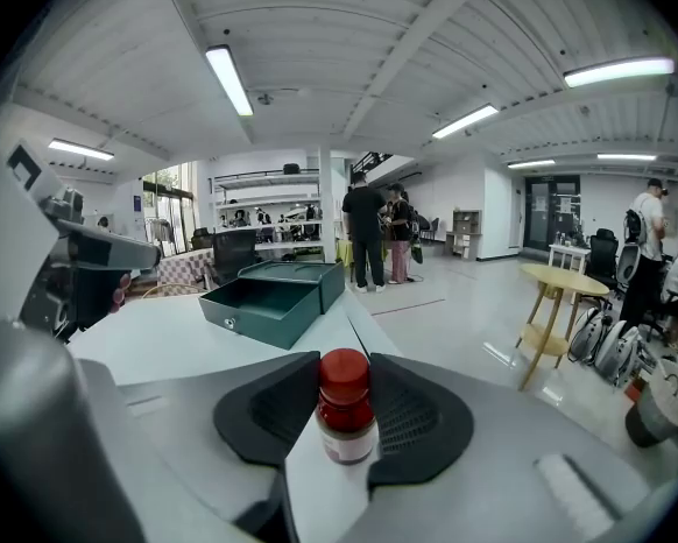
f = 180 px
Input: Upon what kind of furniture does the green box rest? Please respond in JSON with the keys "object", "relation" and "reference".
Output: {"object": "green box", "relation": "on", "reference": "white table"}
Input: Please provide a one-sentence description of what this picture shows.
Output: A gripper holds a small red-capped bottle above a white table in a spacious, brightly lit room, with several people, chairs and shelves in the background.
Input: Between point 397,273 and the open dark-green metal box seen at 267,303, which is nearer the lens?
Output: the open dark-green metal box seen at 267,303
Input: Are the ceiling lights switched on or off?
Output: Switched on
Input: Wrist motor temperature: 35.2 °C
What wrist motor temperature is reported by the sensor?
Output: 35.2 °C
